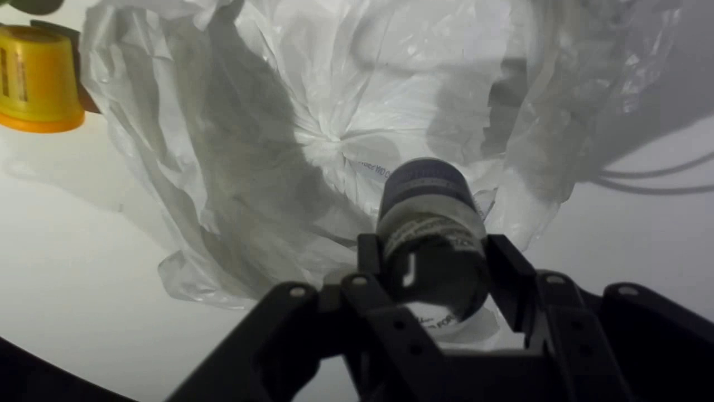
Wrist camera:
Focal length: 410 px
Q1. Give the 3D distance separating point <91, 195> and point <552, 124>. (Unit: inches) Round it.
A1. 15

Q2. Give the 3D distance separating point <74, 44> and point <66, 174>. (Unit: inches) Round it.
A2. 5

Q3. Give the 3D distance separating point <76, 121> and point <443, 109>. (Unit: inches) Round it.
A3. 10

